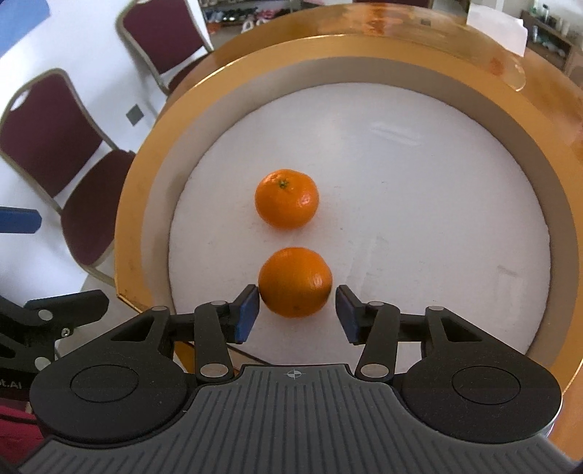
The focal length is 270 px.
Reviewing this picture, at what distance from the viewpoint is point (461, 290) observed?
172 mm

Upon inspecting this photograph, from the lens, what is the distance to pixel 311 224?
0.697ft

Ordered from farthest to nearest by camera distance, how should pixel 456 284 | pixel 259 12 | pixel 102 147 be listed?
pixel 259 12 → pixel 102 147 → pixel 456 284

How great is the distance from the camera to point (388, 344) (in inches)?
2.73

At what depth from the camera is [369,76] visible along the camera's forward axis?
11.08 inches

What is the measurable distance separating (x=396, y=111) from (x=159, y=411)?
0.310m

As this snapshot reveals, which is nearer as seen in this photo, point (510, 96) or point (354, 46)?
point (510, 96)

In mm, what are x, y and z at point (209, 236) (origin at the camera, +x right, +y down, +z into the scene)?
(-74, 3, 218)

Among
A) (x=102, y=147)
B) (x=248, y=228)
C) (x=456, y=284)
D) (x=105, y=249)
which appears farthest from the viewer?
(x=102, y=147)

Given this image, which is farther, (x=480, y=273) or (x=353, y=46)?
(x=353, y=46)

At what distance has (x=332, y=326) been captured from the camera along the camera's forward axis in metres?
0.173

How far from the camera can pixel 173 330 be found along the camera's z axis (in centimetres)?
8.2

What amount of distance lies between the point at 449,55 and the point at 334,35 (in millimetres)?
129

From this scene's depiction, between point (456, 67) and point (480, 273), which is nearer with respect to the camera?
point (480, 273)

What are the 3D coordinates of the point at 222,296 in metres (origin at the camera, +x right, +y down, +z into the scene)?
(-0.056, 0.047, 0.193)

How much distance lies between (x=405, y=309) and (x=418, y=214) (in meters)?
0.079

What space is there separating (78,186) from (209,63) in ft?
3.046

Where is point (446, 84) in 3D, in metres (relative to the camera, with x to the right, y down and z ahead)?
(0.169, -0.169, 0.242)

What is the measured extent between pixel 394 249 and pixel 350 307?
10.7 cm

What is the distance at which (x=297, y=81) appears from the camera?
0.283m

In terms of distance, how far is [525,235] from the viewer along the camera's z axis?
0.180 metres

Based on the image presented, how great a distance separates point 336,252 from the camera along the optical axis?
0.654 feet
